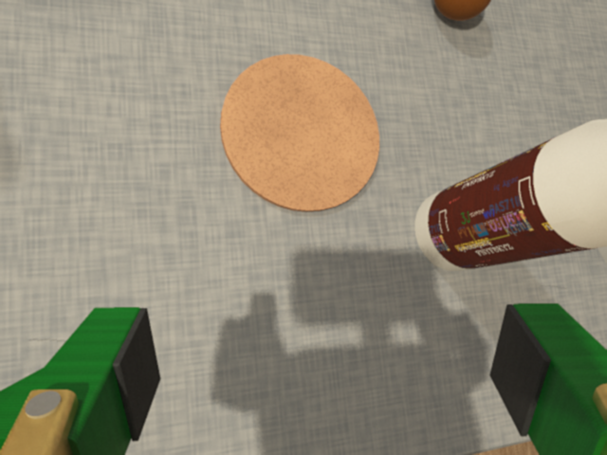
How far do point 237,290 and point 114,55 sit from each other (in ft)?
0.473

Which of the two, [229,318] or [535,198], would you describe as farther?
[229,318]

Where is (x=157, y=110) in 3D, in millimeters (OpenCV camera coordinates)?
(-80, -64, 248)

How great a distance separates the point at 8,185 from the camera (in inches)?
8.66

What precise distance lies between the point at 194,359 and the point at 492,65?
28.0 centimetres

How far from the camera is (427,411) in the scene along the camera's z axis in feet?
0.853

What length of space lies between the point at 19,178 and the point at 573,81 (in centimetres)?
37.6

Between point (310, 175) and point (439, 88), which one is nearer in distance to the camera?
point (310, 175)

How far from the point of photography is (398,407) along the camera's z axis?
0.256m

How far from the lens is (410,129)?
0.294m

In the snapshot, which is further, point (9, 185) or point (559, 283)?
point (559, 283)

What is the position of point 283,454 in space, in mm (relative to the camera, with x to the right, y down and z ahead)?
(-10, 116, 233)

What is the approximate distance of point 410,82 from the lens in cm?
30.1

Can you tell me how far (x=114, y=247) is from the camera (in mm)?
228

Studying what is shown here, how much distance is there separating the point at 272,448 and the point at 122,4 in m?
0.254

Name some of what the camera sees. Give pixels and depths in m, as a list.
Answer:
- bottle [523,206]: 0.197 m
- coaster [299,133]: 0.266 m

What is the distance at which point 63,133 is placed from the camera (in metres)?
0.232

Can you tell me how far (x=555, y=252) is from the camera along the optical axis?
0.206 meters
